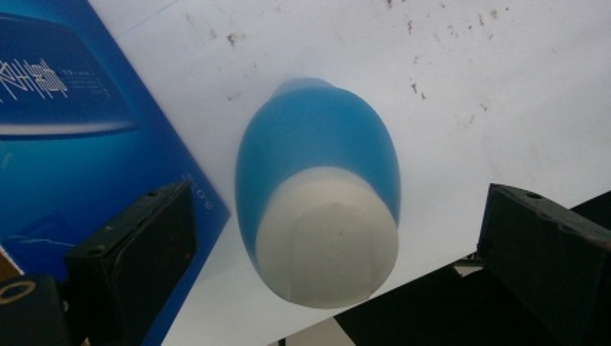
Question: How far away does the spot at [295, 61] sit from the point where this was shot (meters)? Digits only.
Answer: 0.230

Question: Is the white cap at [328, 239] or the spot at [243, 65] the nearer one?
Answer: white cap at [328, 239]

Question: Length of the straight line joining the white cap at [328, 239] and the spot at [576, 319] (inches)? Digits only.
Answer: 2.2

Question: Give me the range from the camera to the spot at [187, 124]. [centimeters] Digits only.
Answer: 24.0

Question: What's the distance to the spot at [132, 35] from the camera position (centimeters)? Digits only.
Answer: 22.0

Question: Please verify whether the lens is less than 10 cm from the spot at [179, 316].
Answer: No

